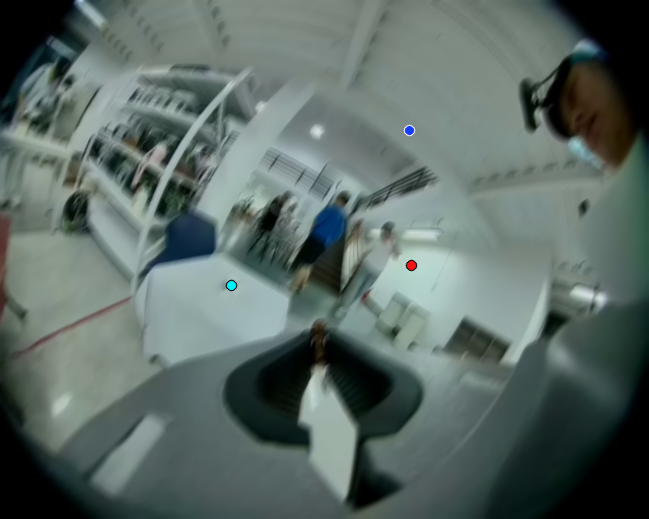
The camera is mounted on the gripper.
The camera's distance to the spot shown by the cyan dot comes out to 67 cm.
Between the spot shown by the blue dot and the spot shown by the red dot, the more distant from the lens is the spot shown by the red dot.
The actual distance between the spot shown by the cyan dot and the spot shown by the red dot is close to 387 cm.
